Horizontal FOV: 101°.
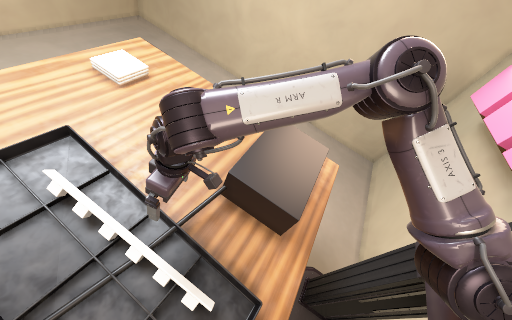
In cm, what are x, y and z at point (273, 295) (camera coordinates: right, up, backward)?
(4.7, -36.3, -56.3)

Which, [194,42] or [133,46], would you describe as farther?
[194,42]

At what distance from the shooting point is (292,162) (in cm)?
70.4

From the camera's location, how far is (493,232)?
0.861 ft

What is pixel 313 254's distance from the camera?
1475mm

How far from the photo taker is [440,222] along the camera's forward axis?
10.86 inches

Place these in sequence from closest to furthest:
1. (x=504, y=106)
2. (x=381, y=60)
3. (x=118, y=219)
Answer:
1. (x=381, y=60)
2. (x=118, y=219)
3. (x=504, y=106)

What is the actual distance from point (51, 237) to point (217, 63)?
2.474m

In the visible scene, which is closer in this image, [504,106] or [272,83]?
[272,83]

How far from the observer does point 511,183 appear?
92.1 cm

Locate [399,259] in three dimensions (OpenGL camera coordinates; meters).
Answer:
(0.432, -0.300, -0.634)

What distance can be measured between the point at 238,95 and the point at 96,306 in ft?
1.723

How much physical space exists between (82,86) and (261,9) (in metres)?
1.800

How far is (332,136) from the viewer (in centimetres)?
241.1

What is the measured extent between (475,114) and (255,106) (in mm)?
1831

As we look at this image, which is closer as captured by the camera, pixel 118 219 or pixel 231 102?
pixel 231 102

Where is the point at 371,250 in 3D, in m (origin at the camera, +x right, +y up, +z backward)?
(0.820, -0.643, -1.494)

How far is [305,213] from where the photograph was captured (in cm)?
75.6

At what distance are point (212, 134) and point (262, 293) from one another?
48.6 centimetres

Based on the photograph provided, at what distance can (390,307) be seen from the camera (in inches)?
26.99

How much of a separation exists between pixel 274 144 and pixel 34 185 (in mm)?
667

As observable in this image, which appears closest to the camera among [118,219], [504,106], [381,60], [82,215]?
[381,60]

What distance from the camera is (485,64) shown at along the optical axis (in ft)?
4.957
